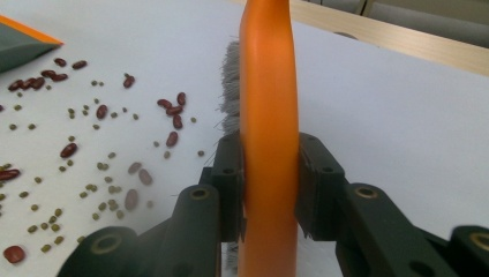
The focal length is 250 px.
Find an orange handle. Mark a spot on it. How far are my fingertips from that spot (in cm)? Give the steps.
Where the fingertips would meet: at (263, 152), depth ~ 11.2 cm
Orange handle: at (269, 124), depth ~ 8.6 cm
Ahead = object depth - fingertip depth = 8.6 - 11.2 = -2.6 cm
Right of the fingertips ~ 0.0 cm
Down from the fingertips ~ -1.1 cm
Distance = sqrt(ahead**2 + right**2 + down**2) = sqrt((-2.6)**2 + 0.0**2 + (-1.1)**2) = 2.8 cm
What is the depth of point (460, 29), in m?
1.20
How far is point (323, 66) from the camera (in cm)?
28.2
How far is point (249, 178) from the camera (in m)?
0.09
